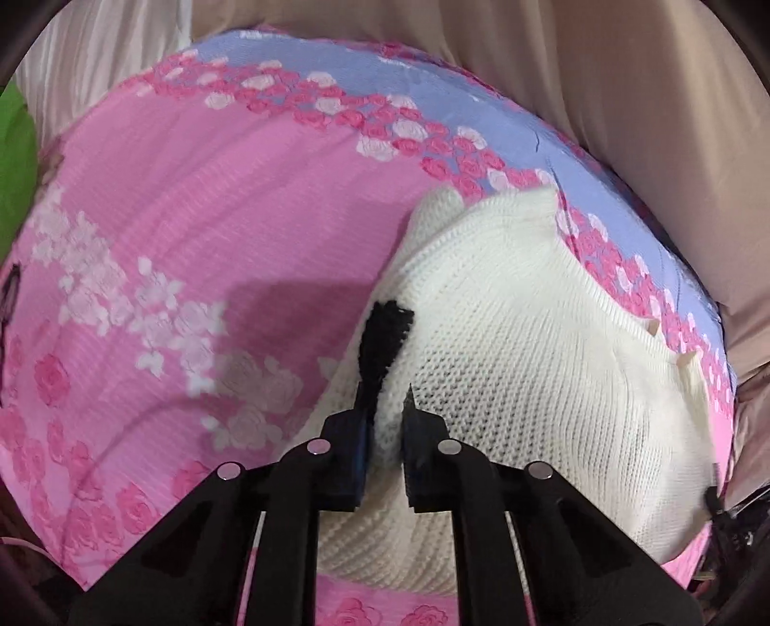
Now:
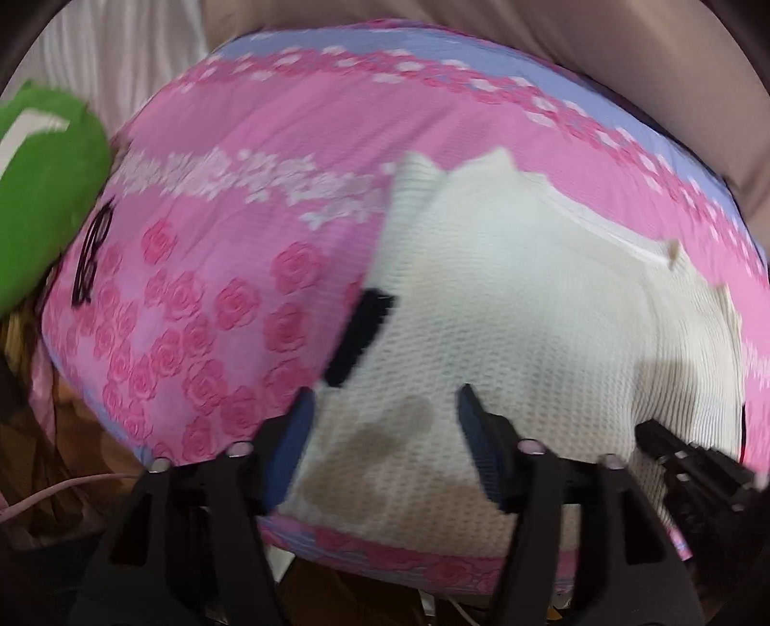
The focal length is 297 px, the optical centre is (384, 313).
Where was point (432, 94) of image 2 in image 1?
[430, 193]
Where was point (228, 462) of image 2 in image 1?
on the gripper
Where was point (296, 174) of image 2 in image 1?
[201, 334]
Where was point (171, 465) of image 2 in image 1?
on the gripper
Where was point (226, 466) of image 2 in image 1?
on the gripper
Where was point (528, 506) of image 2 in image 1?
on the gripper
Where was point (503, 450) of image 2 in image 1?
on the gripper
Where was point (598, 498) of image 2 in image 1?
on the gripper
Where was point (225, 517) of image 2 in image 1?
on the gripper
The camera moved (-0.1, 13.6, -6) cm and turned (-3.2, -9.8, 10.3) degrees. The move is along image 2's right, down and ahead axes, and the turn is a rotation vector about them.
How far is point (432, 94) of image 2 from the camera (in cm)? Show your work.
Same point in image 1: (430, 193)
Lens distortion: too large to triangulate
Estimated depth ≈ 27.3 cm
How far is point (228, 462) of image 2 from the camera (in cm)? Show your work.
Same point in image 1: it moves with the camera, so can't triangulate
Estimated depth ≈ 6.5 cm
